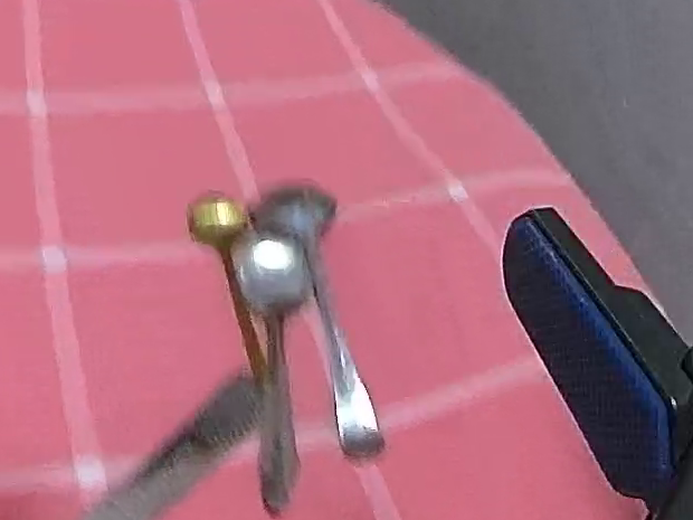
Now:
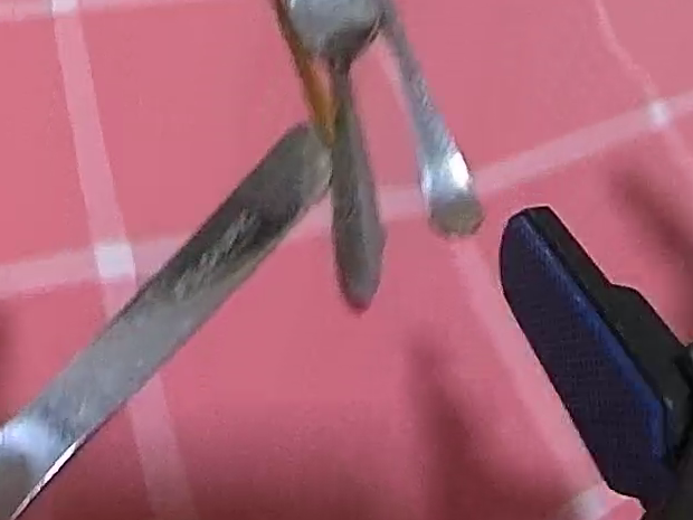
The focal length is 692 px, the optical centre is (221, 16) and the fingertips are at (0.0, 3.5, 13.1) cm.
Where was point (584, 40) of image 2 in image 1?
[491, 297]
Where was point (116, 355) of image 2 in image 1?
out of view
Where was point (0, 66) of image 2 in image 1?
[0, 309]
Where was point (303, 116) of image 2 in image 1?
[245, 362]
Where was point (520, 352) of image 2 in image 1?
out of view
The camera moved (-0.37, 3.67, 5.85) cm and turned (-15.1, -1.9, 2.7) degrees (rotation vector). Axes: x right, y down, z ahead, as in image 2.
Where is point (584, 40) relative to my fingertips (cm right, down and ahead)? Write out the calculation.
Match in image 1: (491, 297)
Lens distortion: large, but it has little effect on this depth
With the camera's turn undone = (491, 297) rotated by (15.1, 1.9, -2.7) degrees = (507, 91)
Parallax in x = 507 - 584 = -77 px
Pixels from centre = 507 - 221 = 286 px
Depth = (focal length · move right - pixels from centre · move ahead) / parallax = (692 · (-0.37) - 286 · 5.85) / (-77) = (-256.04 - 1673.1) / (-77) = -1929.14 / (-77) = 25.1 cm
Right of the camera ≈ 14.6 cm
Down from the camera ≈ 1.0 cm
Offset = (right, down, depth) - fingertips = (14.6, 1.0, 25.1) - (0.0, 3.5, 13.1) = (14.6, -2.5, 12.0) cm
Between the fingers? no
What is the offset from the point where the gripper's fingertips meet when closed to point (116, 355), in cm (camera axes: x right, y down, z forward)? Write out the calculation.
Match in image 1: out of view, so can't triangulate
Depth ≈ 15.1 cm
Right of the camera ≈ -2.5 cm
Down from the camera ≈ 8.2 cm
Offset = (right, down, depth) - fingertips = (-2.5, 8.2, 15.1) - (0.0, 3.5, 13.1) = (-2.5, 4.7, 2.0) cm
Between the fingers? no
